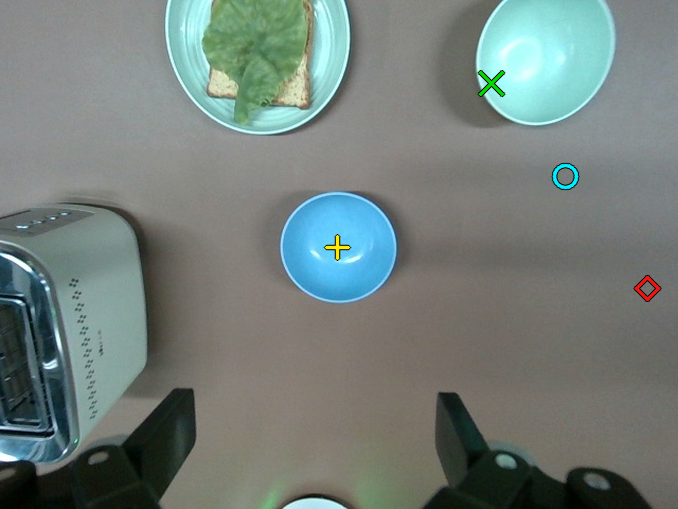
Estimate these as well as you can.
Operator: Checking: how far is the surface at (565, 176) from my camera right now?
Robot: approx. 49.7 centimetres
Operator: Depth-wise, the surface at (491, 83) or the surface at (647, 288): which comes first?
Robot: the surface at (491, 83)
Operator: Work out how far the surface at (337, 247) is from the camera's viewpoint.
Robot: approx. 52.2 centimetres
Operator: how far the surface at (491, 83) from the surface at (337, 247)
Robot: approx. 25.5 centimetres
